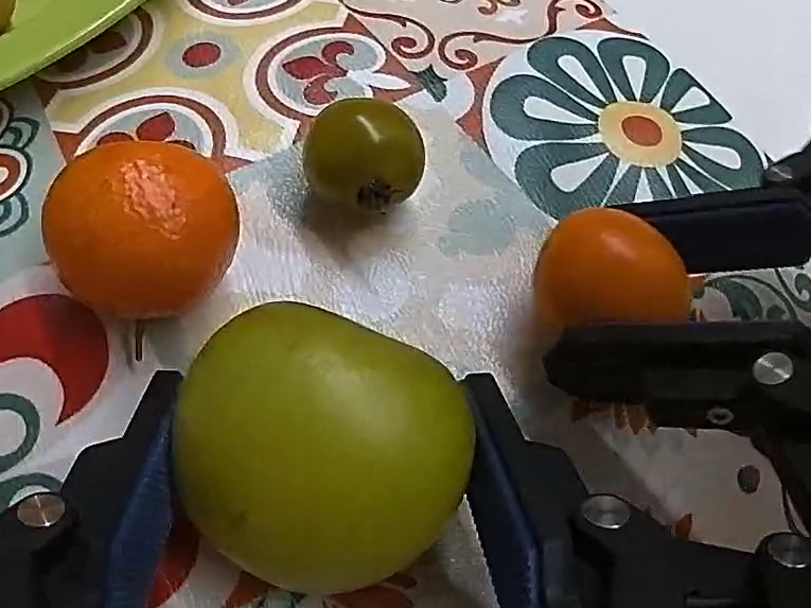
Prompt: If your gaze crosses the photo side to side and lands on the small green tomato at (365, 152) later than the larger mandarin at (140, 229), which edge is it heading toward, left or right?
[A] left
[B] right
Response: B

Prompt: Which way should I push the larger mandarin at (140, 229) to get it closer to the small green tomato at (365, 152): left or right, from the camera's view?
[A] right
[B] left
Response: A

